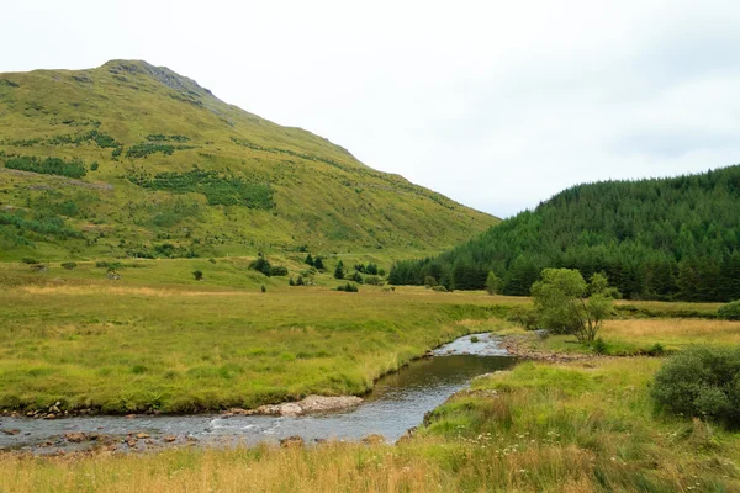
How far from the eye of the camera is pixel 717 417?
1636cm

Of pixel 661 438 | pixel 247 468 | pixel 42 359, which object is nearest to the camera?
pixel 247 468

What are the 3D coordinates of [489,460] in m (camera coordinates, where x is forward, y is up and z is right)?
(11.23, -5.15, 2.86)

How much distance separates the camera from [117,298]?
5534 cm

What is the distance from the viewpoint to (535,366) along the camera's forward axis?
3375 cm

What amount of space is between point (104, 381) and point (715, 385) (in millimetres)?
31773

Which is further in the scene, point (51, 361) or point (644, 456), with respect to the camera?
point (51, 361)

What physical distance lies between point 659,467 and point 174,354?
1270 inches

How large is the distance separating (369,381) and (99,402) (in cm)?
1740

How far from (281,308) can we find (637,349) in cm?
3886

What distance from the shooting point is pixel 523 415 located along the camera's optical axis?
17125 millimetres

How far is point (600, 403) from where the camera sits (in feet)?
65.5

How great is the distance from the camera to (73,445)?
21031mm

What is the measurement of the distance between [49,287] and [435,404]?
54.0 m

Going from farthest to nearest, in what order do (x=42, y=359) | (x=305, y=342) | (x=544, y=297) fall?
(x=544, y=297)
(x=305, y=342)
(x=42, y=359)

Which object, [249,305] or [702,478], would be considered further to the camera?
[249,305]

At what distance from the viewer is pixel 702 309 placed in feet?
240

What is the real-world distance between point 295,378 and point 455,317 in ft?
145

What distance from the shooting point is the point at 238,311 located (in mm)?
53438

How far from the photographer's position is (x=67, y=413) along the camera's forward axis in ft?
85.6

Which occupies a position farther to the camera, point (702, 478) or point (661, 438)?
point (661, 438)

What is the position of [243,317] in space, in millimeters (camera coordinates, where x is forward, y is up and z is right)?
(49719, -7552, -13463)

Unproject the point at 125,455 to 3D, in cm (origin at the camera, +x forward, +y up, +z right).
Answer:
(1661, -744, -871)
